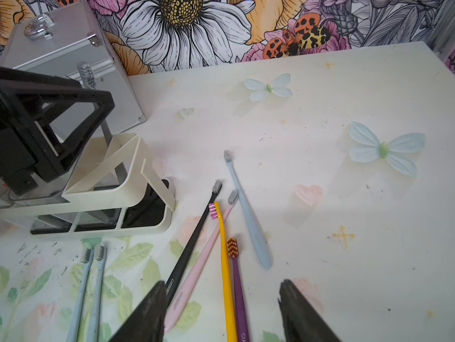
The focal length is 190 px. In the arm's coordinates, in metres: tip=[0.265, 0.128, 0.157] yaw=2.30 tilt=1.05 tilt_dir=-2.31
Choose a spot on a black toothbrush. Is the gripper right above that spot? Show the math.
Black toothbrush: pixel (188, 250)
Where the gripper would land: (245, 302)
Gap right in the image ~ -0.074 m
Gap up in the image ~ 0.055 m
Image right, in the arm's axes = (cos(yaw), sin(yaw)) = (cos(2.30), sin(2.30)) = (-0.666, 0.746)
Image up, in the arm's axes = (-sin(yaw), cos(yaw)) = (-0.746, -0.666)
Move = gap right * image right + gap up * image up = -0.074 * (-0.666, 0.746) + 0.055 * (-0.746, -0.666) = (0.008, -0.092) m
Target = tip + move = (0.265, 0.128) + (0.008, -0.092) = (0.273, 0.036) m
Distance to move = sqrt(0.008**2 + (-0.092)**2) = 0.092 m
Lined up (within 0.02 m)? 0.092 >= 0.02, so no
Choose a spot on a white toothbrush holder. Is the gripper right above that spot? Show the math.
White toothbrush holder: pixel (97, 193)
Where the gripper would land: (245, 302)
Gap right in the image ~ -0.139 m
Gap up in the image ~ 0.084 m
Image right, in the arm's axes = (cos(yaw), sin(yaw)) = (cos(2.30), sin(2.30)) = (-0.666, 0.746)
Image up, in the arm's axes = (-sin(yaw), cos(yaw)) = (-0.746, -0.666)
Move = gap right * image right + gap up * image up = -0.139 * (-0.666, 0.746) + 0.084 * (-0.746, -0.666) = (0.030, -0.160) m
Target = tip + move = (0.265, 0.128) + (0.030, -0.160) = (0.295, -0.032) m
Distance to move = sqrt(0.030**2 + (-0.160)**2) = 0.163 m
Lined up (within 0.02 m)? 0.163 >= 0.02, so no
